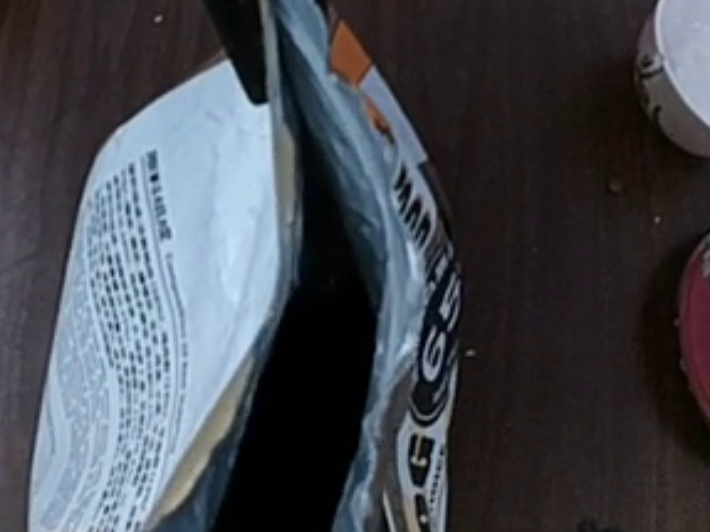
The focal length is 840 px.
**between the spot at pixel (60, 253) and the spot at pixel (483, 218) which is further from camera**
spot at pixel (483, 218)

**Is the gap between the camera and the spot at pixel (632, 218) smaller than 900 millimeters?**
yes

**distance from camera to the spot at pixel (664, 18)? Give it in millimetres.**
476

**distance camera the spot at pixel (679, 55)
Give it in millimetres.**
504

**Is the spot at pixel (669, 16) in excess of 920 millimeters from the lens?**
no

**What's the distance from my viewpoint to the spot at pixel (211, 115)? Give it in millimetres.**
164

